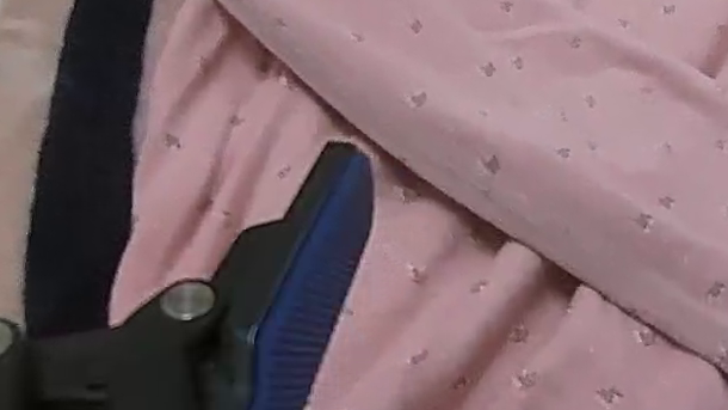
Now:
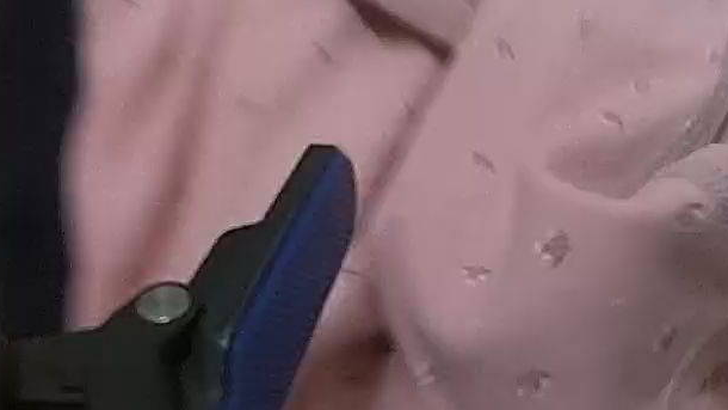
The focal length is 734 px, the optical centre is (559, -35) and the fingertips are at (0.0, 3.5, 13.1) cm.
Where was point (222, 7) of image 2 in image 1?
[259, 155]
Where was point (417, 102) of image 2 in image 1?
[446, 249]
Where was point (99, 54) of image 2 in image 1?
[147, 190]
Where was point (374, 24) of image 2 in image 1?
[401, 181]
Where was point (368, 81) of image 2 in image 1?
[395, 233]
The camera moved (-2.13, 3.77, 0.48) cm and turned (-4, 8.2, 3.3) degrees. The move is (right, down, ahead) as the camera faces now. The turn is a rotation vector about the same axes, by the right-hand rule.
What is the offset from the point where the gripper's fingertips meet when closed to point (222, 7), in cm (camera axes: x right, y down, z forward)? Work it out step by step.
Same point in image 1: (259, 155)
Lens distortion: too large to triangulate
Depth by eye: about 18.4 cm
Right of the camera: about -9.1 cm
Down from the camera: about 1.1 cm
Offset = (right, down, depth) - fingertips = (-9.1, 1.1, 18.4) - (0.0, 3.5, 13.1) = (-9.1, -2.4, 5.3) cm
Between the fingers? no
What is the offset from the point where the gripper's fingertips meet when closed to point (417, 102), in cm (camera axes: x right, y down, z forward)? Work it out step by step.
Same point in image 1: (446, 249)
Lens distortion: too large to triangulate
Depth by eye: about 18.2 cm
Right of the camera = (x - centre x) * depth / focal length = (417 - 559) * 18.2 / 734 = -3.5 cm
Down from the camera = (y - centre y) * depth / focal length = (102 - (-35)) * 18.2 / 734 = 3.4 cm
Offset = (right, down, depth) - fingertips = (-3.5, 3.4, 18.2) - (0.0, 3.5, 13.1) = (-3.5, -0.1, 5.1) cm
Between the fingers? no
